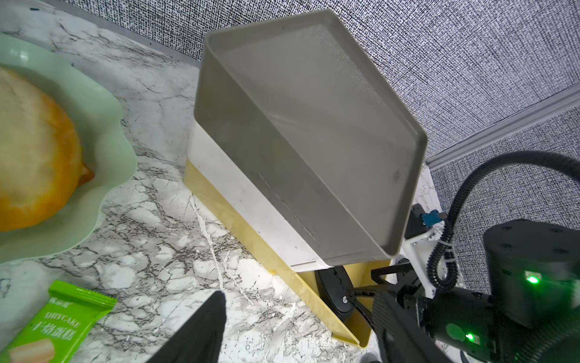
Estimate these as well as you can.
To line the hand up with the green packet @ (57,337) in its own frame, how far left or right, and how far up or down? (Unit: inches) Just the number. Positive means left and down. (+8.2, +4.2)
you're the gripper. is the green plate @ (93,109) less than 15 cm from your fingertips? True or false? False.
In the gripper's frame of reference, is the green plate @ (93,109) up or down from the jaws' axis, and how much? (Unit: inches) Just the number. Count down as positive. -2.2
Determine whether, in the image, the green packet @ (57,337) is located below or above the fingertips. Below.
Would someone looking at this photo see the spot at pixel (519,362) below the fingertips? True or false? True.
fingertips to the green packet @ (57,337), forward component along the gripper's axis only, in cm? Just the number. 4.0
